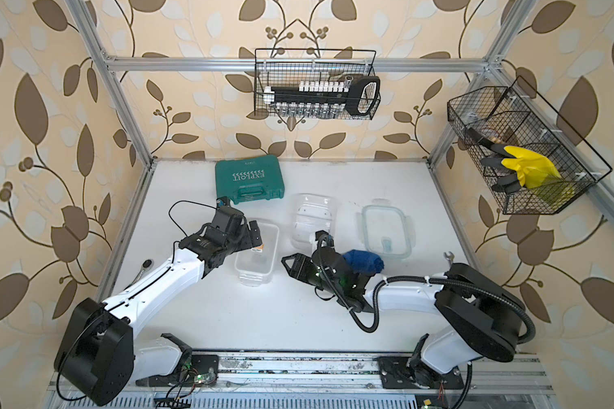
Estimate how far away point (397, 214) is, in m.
1.061
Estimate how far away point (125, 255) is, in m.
0.970
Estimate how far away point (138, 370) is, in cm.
51.0
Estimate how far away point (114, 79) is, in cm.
98.4
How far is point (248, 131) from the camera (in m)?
1.148
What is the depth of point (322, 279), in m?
0.700
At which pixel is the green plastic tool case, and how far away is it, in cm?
(237, 181), 110.4 cm
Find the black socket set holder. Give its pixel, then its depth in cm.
(361, 95), 85.3 cm
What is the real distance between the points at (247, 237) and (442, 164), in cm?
91.4
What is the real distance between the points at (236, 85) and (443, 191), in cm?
89.2
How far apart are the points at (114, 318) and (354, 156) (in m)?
1.060
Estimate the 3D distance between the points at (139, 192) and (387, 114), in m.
0.993
